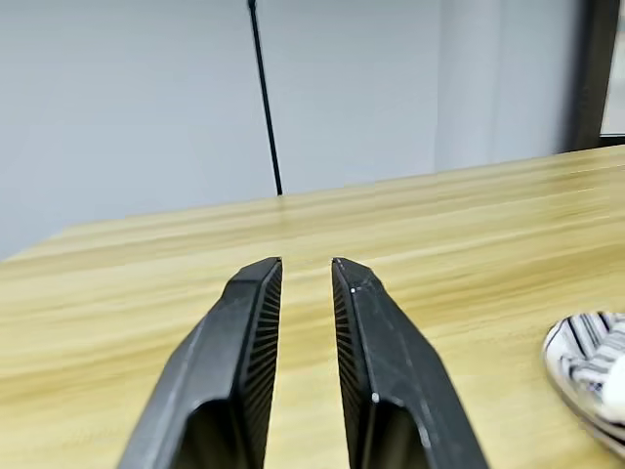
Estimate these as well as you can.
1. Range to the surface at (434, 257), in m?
approx. 0.330 m
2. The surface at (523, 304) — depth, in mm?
approx. 230 mm
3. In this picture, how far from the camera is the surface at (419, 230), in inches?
approx. 16.7 in
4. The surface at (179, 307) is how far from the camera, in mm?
approx. 290 mm
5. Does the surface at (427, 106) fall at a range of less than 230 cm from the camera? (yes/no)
yes
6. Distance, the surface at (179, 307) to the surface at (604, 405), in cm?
approx. 31.0 cm
